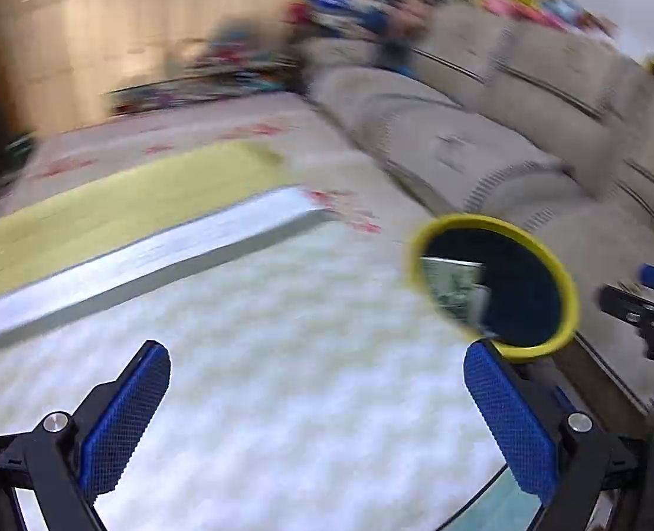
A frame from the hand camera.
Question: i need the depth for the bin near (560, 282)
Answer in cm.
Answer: 40.7 cm

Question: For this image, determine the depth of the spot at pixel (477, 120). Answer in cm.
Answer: 130.6 cm

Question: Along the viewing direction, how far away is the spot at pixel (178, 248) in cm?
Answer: 31.8 cm

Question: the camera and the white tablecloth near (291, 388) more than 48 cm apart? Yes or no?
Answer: no

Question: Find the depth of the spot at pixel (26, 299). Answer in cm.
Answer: 25.0 cm

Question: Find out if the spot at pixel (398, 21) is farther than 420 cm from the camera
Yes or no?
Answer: no

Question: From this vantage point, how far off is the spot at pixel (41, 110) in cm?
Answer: 186.5 cm

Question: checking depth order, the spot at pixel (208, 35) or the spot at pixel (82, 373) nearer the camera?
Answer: the spot at pixel (82, 373)

